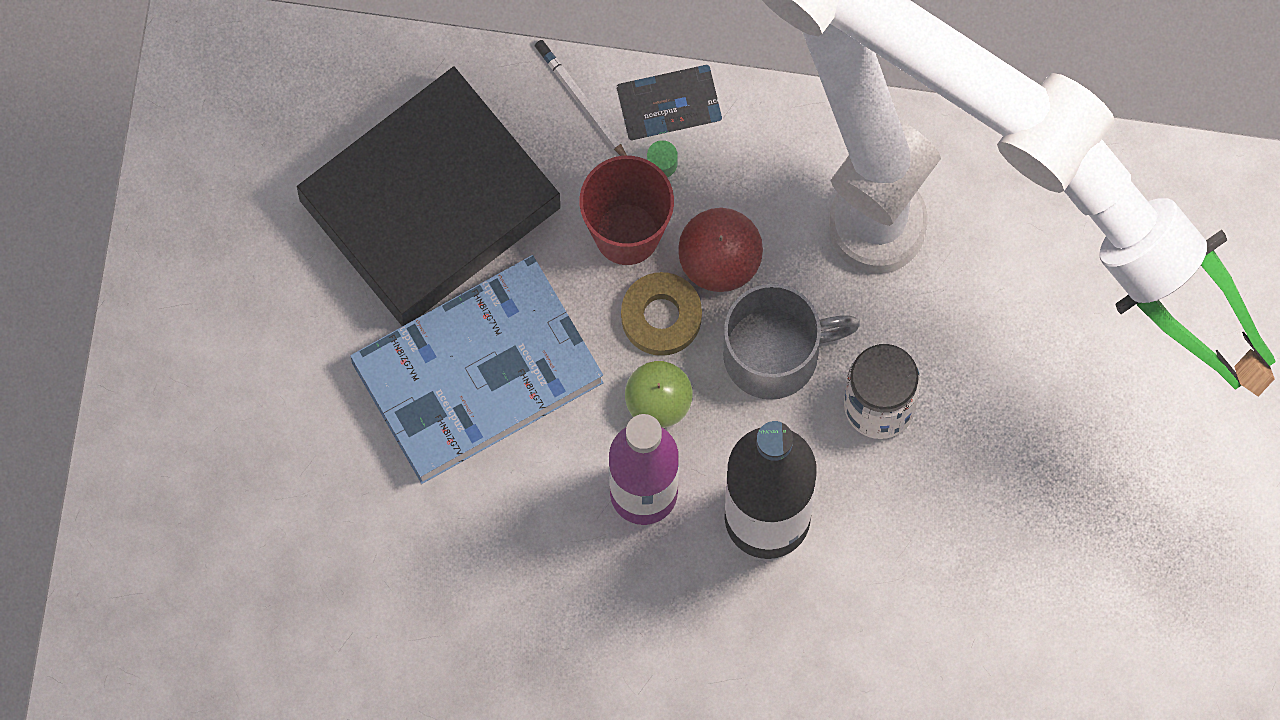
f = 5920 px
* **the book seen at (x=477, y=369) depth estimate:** 17.1ft
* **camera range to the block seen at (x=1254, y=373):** 16.0ft
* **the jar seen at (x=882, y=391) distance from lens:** 16.8ft
